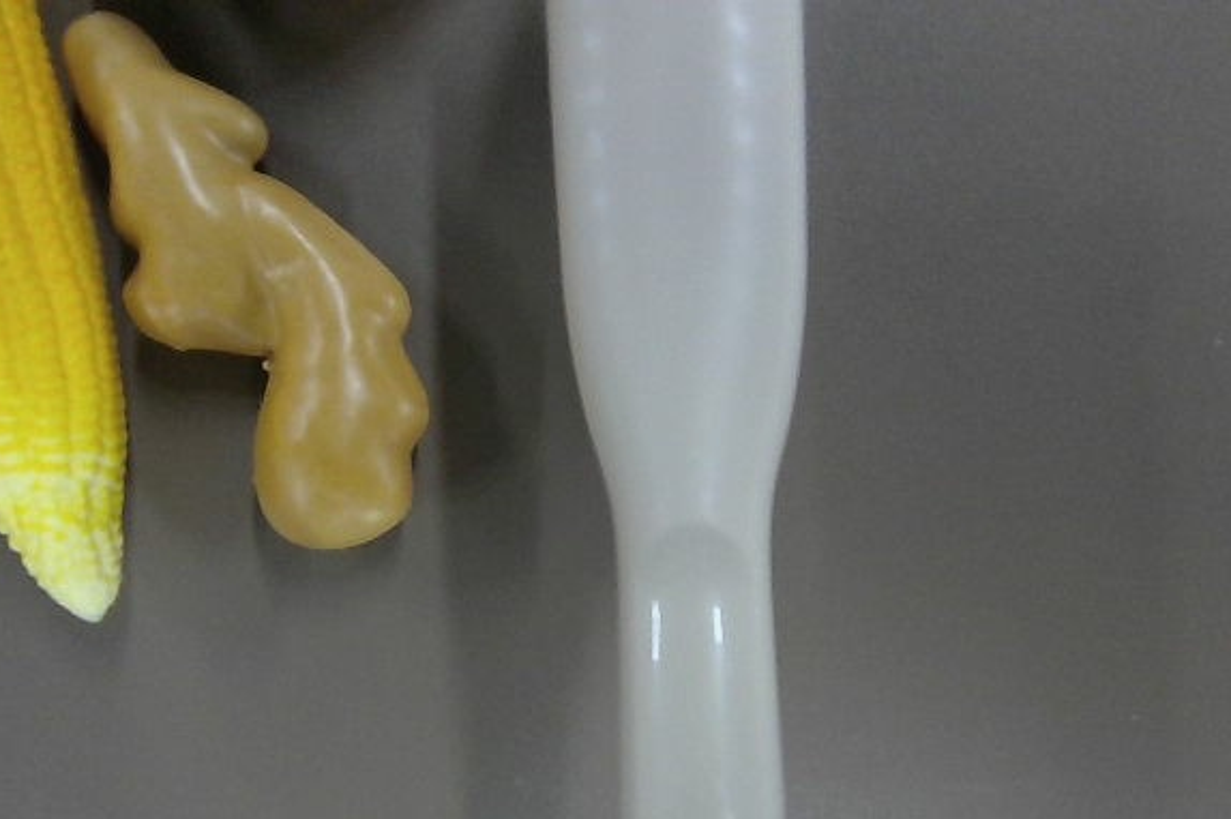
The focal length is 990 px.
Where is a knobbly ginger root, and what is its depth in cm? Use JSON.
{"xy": [243, 269], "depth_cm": 22.4}
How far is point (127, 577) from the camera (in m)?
0.255
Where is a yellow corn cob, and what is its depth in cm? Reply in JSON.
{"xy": [28, 434], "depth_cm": 21.2}
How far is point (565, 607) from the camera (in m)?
0.260
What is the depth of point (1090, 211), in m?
0.253
